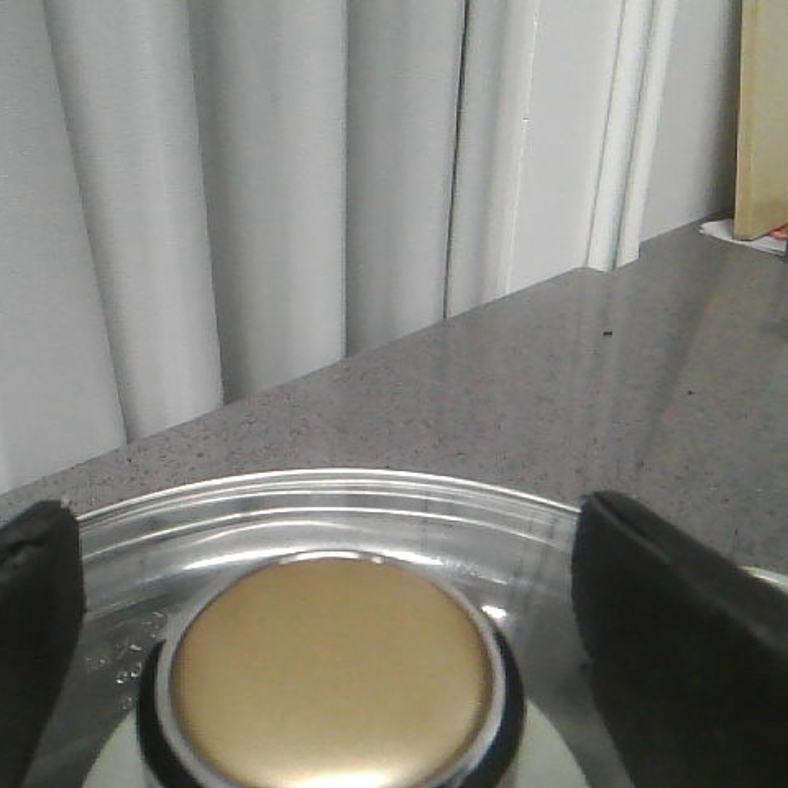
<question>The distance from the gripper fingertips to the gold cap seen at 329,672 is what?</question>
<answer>about 2.6 centimeters</answer>
